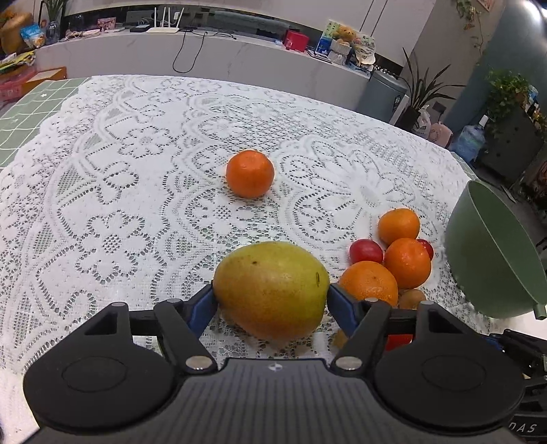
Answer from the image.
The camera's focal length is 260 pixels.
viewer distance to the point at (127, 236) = 17.6 centimetres
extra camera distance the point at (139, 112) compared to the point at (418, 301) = 10.0 centimetres
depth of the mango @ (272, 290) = 11.5 centimetres
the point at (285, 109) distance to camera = 39.4 centimetres
